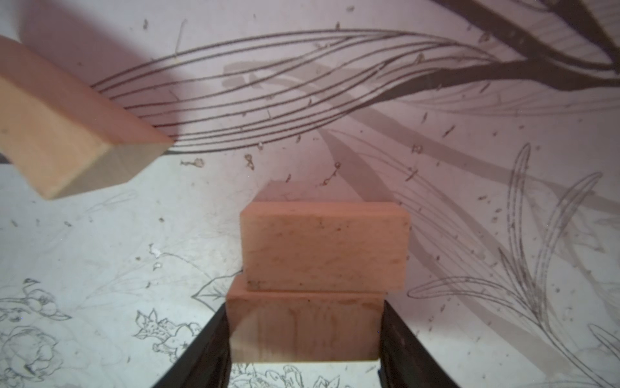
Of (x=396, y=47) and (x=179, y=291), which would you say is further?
(x=179, y=291)

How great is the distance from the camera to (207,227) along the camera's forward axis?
9.3 cm

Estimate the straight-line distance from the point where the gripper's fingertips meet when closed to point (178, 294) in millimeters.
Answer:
60

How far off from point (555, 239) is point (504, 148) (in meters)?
0.044

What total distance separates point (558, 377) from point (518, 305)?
1.75 inches

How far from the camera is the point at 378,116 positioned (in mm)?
82

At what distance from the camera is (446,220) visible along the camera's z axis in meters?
0.090

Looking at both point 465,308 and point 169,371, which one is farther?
point 465,308

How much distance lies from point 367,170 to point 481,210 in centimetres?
4.9

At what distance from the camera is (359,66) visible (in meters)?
0.079

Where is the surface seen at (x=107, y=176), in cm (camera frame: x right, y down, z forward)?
(-6.6, -0.4, 7.2)

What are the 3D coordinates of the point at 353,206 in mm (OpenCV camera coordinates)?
(18, 6, 84)

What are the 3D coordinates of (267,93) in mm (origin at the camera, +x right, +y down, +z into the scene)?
(-14, -34, 82)

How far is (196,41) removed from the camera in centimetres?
7.9

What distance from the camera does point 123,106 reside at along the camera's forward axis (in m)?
0.084

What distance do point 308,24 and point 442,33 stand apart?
1.87 inches

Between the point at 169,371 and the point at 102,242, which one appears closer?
the point at 169,371

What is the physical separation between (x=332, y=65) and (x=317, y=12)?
1.7cm

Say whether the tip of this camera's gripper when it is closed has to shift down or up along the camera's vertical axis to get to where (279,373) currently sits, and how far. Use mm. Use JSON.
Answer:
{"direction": "down", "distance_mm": 34}

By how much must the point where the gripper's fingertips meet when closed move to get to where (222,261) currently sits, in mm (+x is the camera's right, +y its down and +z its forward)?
(-37, -21, 1)

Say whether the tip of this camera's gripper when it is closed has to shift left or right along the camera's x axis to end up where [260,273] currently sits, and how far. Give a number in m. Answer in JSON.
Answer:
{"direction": "left", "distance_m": 0.017}

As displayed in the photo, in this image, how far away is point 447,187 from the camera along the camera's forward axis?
0.285ft

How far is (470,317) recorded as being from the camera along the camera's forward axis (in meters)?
0.098

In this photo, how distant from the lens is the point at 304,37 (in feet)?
0.255

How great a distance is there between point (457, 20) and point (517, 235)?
0.269ft
